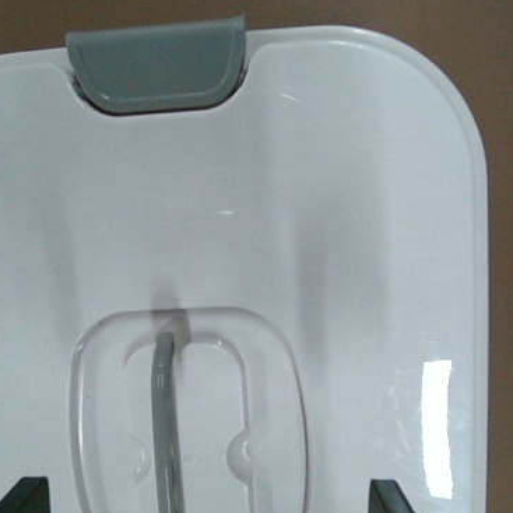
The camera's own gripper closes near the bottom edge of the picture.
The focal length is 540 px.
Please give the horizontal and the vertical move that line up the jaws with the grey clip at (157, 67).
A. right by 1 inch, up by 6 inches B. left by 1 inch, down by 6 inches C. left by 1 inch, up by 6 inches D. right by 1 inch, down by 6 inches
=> C.
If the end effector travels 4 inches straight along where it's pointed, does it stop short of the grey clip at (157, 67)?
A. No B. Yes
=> A.
